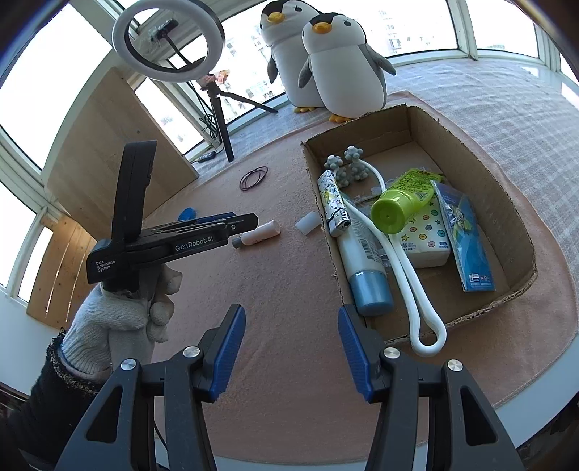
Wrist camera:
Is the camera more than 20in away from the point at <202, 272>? no
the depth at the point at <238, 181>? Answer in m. I'd estimate 0.406m.
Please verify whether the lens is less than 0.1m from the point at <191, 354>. yes
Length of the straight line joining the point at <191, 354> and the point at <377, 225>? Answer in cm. It comes to 13.7cm.
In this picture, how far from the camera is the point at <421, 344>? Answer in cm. 10.4cm.
